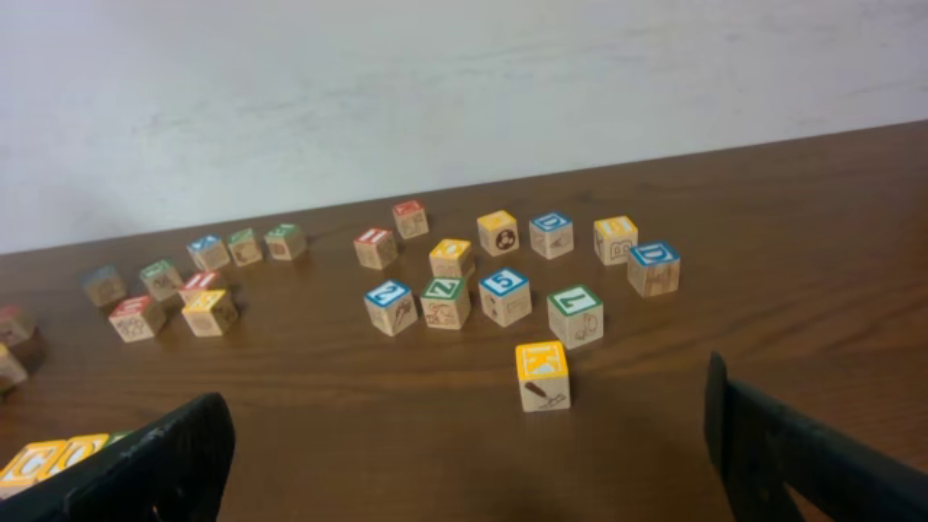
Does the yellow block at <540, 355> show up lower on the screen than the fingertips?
Nope.
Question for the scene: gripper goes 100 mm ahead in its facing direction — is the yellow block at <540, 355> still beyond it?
Yep
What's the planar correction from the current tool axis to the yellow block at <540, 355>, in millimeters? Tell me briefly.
The gripper should go 50 mm right and 109 mm down.
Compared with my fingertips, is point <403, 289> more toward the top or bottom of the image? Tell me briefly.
Point <403, 289> is closer to the top edge than the fingertips.
